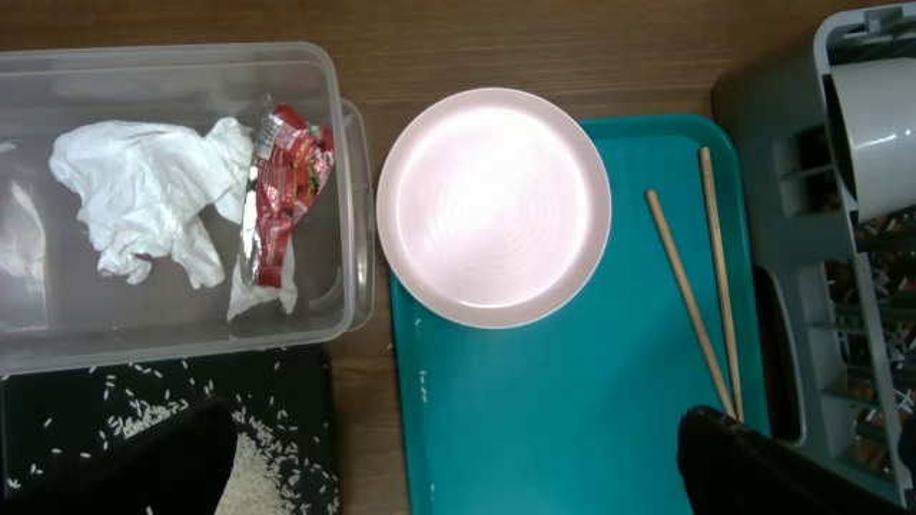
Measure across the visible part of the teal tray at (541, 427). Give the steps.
Physical size ≈ 30.6 cm
Opposite edges: (397, 338), (753, 306)
Size in pixels = √((753 − 397)² + (338 − 306)²) = 357 px
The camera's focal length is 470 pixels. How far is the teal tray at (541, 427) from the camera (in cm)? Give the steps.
Distance from the camera = focal length × physical size / size in pixels = 470 × 30.6 / 357 = 40.3 cm
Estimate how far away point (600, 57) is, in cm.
41.1
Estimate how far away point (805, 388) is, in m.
0.370
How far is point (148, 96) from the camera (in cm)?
34.2
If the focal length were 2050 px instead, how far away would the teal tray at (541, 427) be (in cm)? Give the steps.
Distance from the camera = focal length × physical size / size in pixels = 2050 × 30.6 / 357 = 175.7 cm
